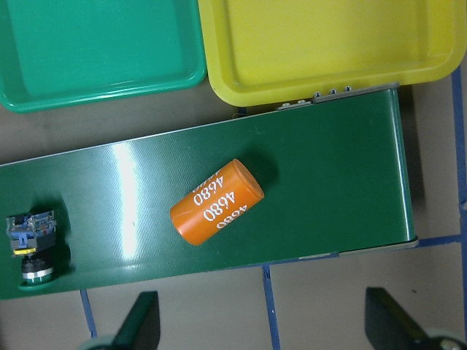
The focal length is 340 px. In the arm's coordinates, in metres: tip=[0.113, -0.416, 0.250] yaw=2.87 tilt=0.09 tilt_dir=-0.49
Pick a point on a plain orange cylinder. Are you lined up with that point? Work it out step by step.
Plain orange cylinder: at (222, 198)
Spot straight below the gripper: (263, 215)
Gap right in the image ≈ -0.036 m
Gap up in the image ≈ 0.024 m
Image right, in the arm's axes = (cos(yaw), sin(yaw)) = (cos(2.87), sin(2.87)) = (-0.963, 0.268)
Image up, in the arm's axes = (-sin(yaw), cos(yaw)) = (-0.268, -0.963)
Move = gap right × image right + gap up × image up = -0.036 × (-0.963, 0.268) + 0.024 × (-0.268, -0.963) = (0.028, -0.033) m
Goal = tip + move = (0.113, -0.416) + (0.028, -0.033) = (0.141, -0.449) m
Length of the move = √(0.028² + (-0.033)²) = 0.043 m
Lined up (within 0.02 m)? 0.043 ≥ 0.02, so no
